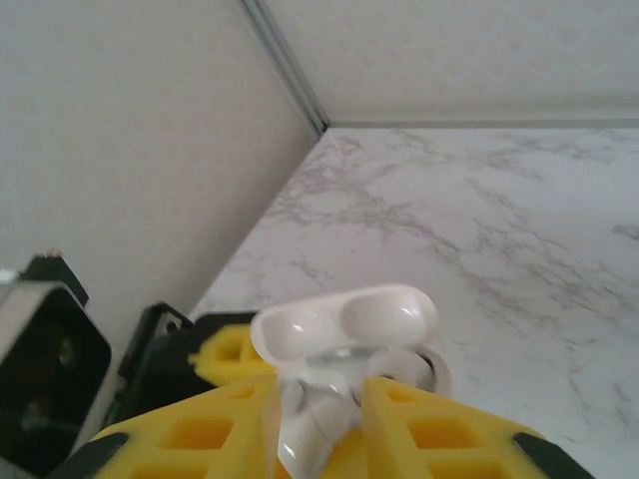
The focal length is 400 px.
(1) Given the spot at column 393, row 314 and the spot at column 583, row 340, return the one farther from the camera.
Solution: the spot at column 583, row 340
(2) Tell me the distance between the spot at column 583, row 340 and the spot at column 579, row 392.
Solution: 53 millimeters
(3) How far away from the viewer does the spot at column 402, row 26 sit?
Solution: 610 millimeters
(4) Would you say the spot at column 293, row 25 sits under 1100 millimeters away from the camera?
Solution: yes
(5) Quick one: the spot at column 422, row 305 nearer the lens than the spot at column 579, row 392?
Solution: yes
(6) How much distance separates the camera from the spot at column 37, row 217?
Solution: 546 millimeters
